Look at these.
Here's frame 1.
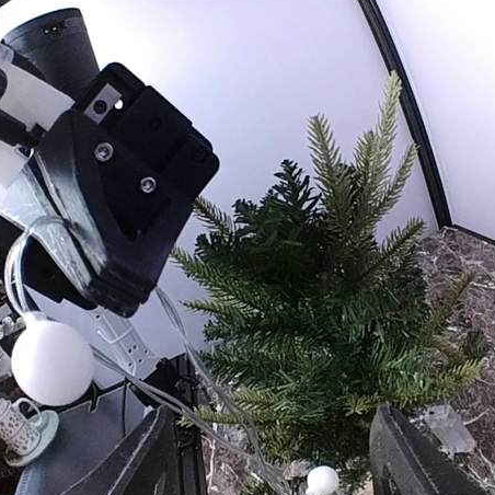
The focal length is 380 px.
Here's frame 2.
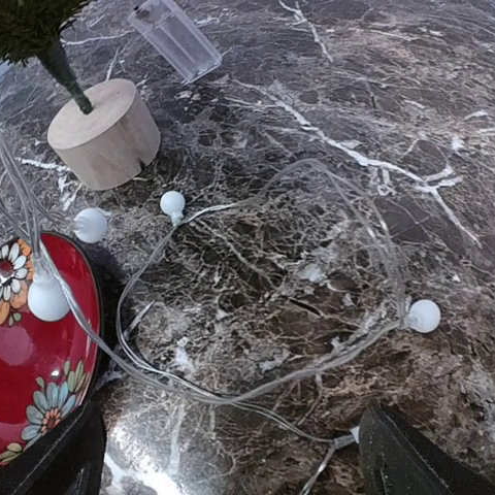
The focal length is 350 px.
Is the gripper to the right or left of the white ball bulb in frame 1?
Right.
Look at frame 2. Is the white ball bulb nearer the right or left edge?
Right.
